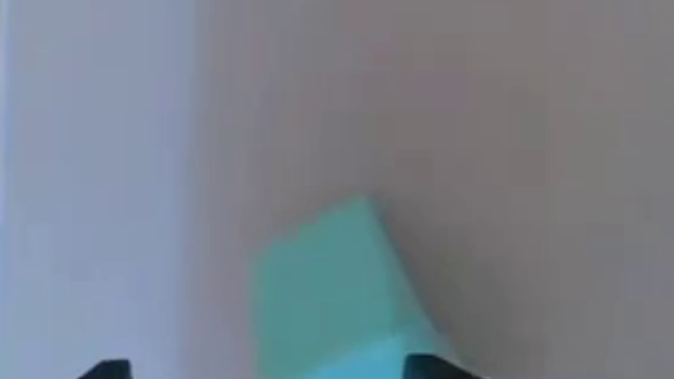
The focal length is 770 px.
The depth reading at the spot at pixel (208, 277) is 189 mm.
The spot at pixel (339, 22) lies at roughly 185 mm from the camera.
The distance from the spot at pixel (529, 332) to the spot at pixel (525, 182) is 32 mm.
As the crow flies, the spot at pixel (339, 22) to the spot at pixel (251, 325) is 74 mm.
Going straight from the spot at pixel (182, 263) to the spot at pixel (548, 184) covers 86 mm.
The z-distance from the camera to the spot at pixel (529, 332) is 170 mm.
